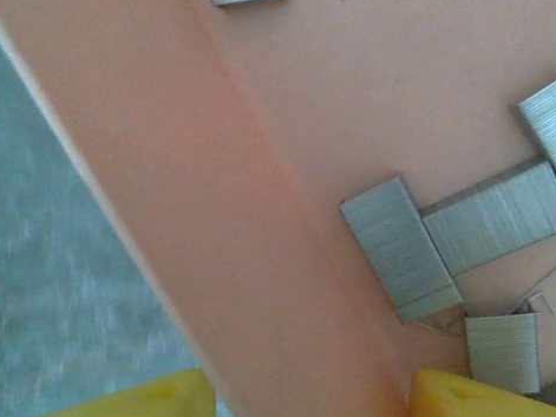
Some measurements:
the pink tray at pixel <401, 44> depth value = 8.0 cm.
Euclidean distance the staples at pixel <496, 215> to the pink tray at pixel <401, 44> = 3.4 cm.
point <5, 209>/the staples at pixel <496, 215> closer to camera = The staples at pixel <496, 215>.
